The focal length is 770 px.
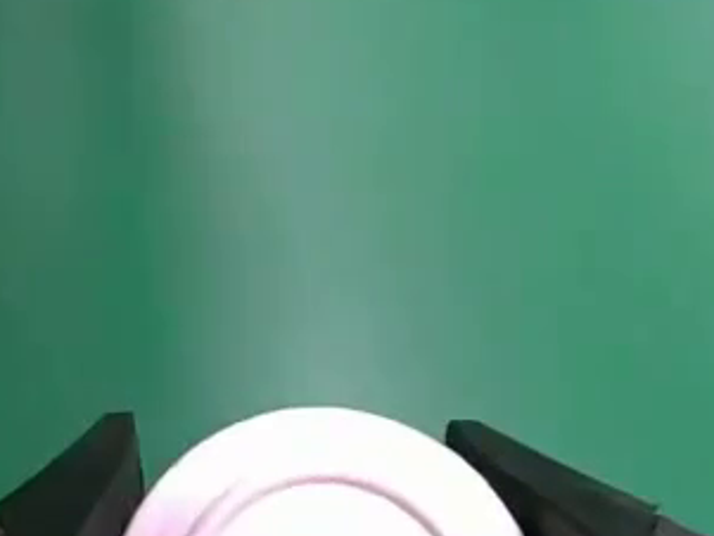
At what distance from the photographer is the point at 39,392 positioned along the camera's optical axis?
0.192 meters

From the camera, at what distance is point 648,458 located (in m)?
0.221

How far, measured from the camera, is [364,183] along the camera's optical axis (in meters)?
0.240

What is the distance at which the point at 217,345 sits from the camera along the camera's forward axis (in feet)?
0.682

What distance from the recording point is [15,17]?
0.790 feet

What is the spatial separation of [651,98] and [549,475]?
21.4 centimetres

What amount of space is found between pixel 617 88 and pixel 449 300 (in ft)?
0.329

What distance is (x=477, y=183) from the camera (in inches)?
9.75

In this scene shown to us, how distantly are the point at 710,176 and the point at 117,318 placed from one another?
0.621ft

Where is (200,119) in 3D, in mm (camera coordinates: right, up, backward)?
(-49, 46, -237)

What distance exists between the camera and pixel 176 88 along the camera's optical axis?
9.49 inches

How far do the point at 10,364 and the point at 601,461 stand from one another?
0.527 feet

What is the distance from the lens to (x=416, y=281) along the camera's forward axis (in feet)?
0.752

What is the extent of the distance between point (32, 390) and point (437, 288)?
0.117m

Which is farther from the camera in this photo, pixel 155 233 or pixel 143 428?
pixel 155 233

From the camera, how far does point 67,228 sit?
0.698ft

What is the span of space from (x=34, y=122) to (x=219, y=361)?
95mm

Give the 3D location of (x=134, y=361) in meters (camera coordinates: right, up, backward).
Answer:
(-0.060, -0.025, -0.201)

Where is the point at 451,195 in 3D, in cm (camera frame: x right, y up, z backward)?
(2.7, 2.1, -24.4)

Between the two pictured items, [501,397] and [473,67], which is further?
[473,67]

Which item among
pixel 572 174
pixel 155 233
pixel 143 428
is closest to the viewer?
pixel 143 428

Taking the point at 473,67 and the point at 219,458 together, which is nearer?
the point at 219,458

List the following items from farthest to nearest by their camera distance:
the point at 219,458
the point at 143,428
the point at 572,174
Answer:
the point at 572,174
the point at 143,428
the point at 219,458
